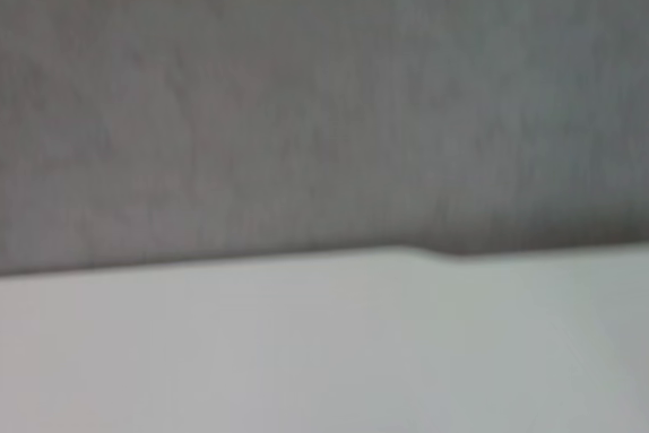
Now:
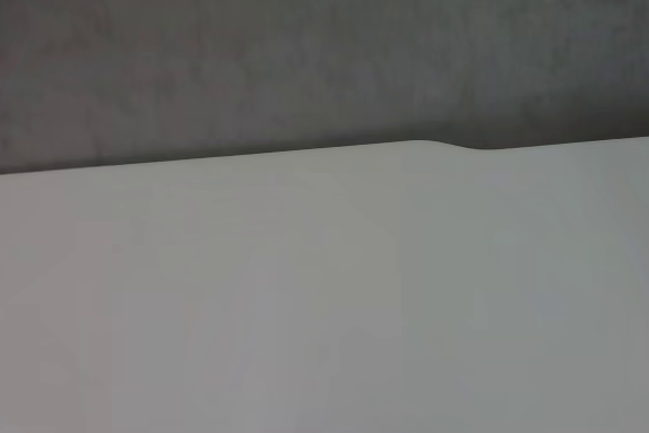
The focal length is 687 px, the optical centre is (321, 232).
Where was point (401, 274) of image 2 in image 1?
[379, 380]
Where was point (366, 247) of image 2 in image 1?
[346, 352]
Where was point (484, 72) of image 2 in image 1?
[456, 188]
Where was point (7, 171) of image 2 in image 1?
[0, 273]
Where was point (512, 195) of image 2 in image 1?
[484, 303]
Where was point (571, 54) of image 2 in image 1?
[535, 173]
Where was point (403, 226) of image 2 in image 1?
[381, 333]
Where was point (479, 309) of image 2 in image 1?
[453, 417]
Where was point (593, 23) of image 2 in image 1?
[553, 146]
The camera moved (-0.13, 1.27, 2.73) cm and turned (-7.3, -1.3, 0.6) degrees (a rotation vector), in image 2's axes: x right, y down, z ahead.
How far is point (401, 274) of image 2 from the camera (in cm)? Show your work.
In image 1: (379, 380)
Lens distortion: small
Corrected for the turn = (379, 380) rotated by (7.3, 1.3, -0.6) degrees = (395, 290)
Disparity in y = 290 − 274 = 16 px
Pixels from centre = 290 − 232 = 58 px
Depth = (focal length × move down − pixels from centre × move ahead) / disparity = (687 × 1.27 − 58 × 2.73) / 16 = (872.49 − 158.34) / 16 = 714.15 / 16 = 44.6 cm
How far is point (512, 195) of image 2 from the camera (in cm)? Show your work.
In image 1: (484, 303)
Lens distortion: small
Corrected for the turn = (484, 303) rotated by (7.3, 1.3, -0.6) degrees = (500, 214)
Disparity in y = 214 − 195 = 19 px
Pixels from centre = 214 − 232 = -18 px
Depth = (focal length × move down − pixels from centre × move ahead) / disparity = (687 × 1.27 − (-18) × 2.73) / 19 = (872.49 − (-49.14)) / 19 = 921.63 / 19 = 48.5 cm
